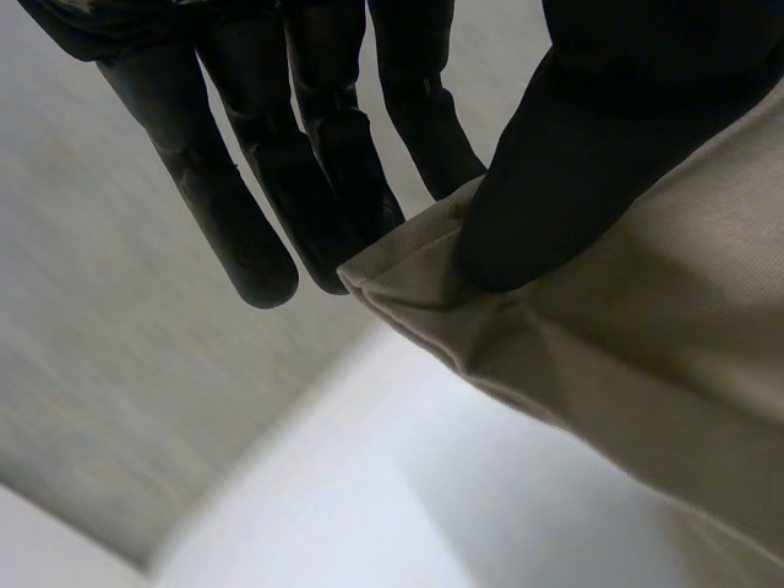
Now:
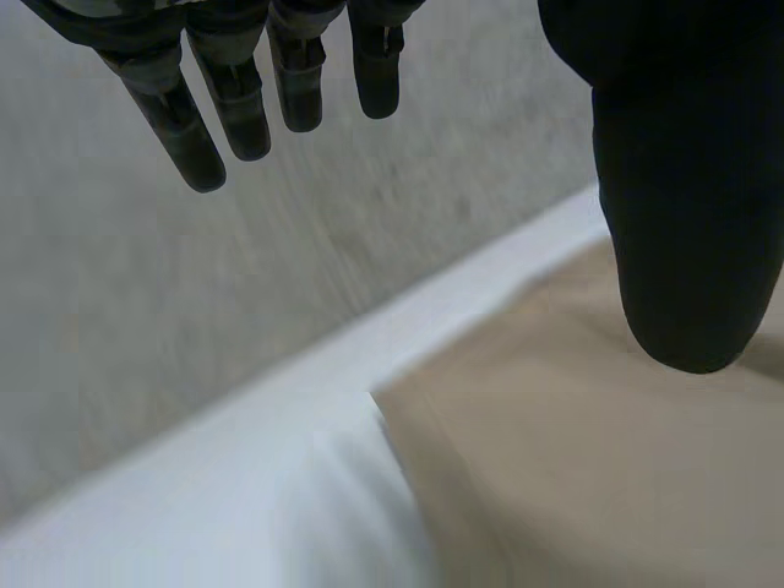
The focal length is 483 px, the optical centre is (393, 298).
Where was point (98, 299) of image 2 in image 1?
[157, 229]
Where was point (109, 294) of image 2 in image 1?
[166, 223]
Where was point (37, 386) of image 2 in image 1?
[124, 314]
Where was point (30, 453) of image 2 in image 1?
[134, 371]
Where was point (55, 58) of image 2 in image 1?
out of view
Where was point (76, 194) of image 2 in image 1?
[112, 129]
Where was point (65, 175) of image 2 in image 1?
[96, 111]
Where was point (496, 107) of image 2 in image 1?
out of view
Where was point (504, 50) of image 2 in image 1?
out of view
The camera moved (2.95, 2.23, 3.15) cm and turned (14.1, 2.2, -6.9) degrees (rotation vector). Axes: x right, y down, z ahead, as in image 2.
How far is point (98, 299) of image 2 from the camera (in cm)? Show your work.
Match in image 1: (157, 229)
Lens distortion: small
With the camera's turn undone = (157, 229) rotated by (-14.1, -2.2, 6.9) degrees = (140, 319)
Shift in x = 140 − 98 = 42 px
Pixels from centre = 140 − 393 = -253 px
Depth = (focal length × move right − pixels from centre × move ahead) / shift = (483 × 2.95 − (-253) × 3.15) / 42 = (1424.85 − (-796.95)) / 42 = 2221.8 / 42 = 52.9 cm
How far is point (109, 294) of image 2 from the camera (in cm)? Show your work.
Match in image 1: (166, 223)
Lens distortion: small
With the camera's turn undone = (166, 223) rotated by (-14.1, -2.2, 6.9) degrees = (150, 314)
Shift in x = 150 − 109 = 41 px
Pixels from centre = 150 − 393 = -243 px
Depth = (focal length × move right − pixels from centre × move ahead) / shift = (483 × 2.95 − (-243) × 3.15) / 41 = (1424.85 − (-765.45)) / 41 = 2190.3 / 41 = 53.4 cm
